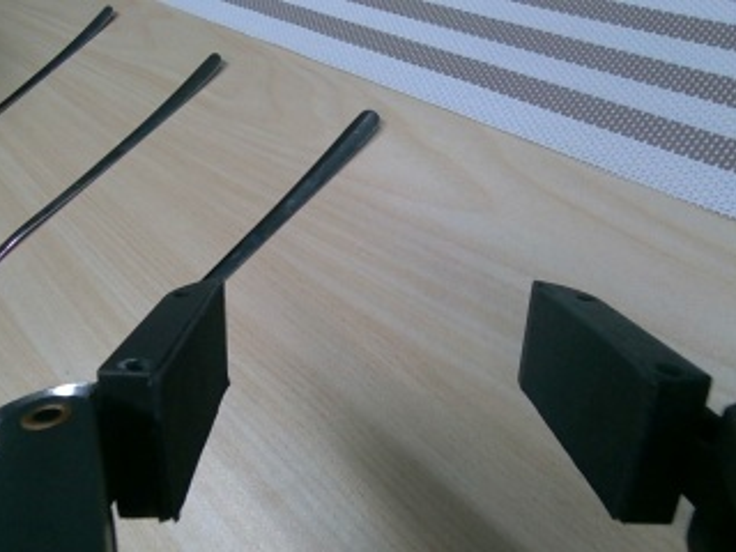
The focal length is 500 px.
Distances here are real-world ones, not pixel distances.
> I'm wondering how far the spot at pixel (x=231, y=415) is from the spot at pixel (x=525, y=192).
~112 millimetres
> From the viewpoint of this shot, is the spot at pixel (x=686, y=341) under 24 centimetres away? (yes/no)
Yes
